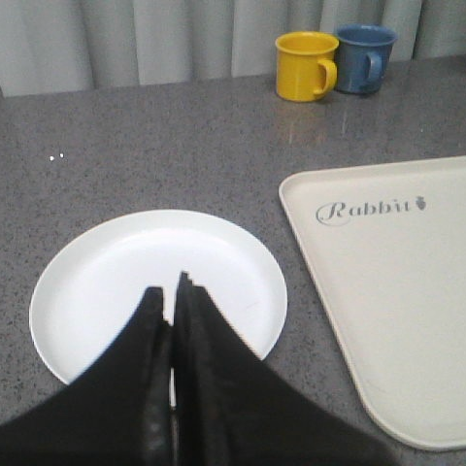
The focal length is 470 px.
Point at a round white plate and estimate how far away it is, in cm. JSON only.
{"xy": [89, 290], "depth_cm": 38.2}
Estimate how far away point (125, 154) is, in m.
0.547
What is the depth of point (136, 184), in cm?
49.8
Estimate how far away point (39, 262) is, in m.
0.415
